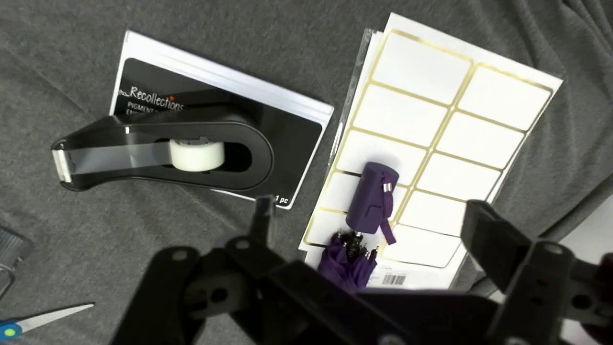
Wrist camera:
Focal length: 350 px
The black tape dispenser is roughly 6.1 centimetres across.
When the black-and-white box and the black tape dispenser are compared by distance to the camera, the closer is the black tape dispenser.
